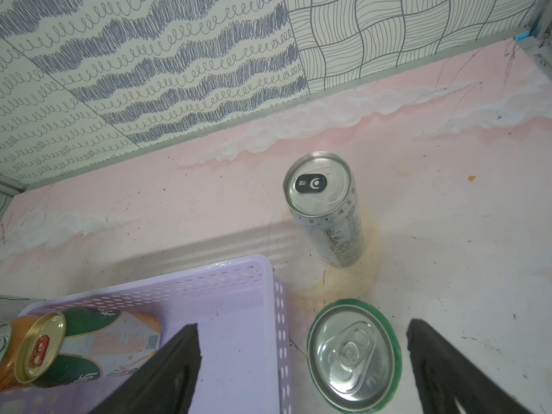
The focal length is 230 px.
Prompt: Teleop check — nudging the hand 27 cm forward, would it still be short of the lilac basket @ column 227, row 296? (Y/N)
Response: N.

Prompt: Which horizontal and vertical shift centers the end effector on the silver-white can @ column 319, row 183, in cm?
Response: 1.2 to the right and 2.1 up

Prompt: Looking down the gripper's axis, how far ahead of the tips is the silver-white can @ column 319, row 183, in cm? Leave out the unit.
Response: 10.2

Prompt: How big is the sideways gap from the hand to the lilac basket @ column 227, row 296, and which way, in cm?
Response: 10.1 to the left

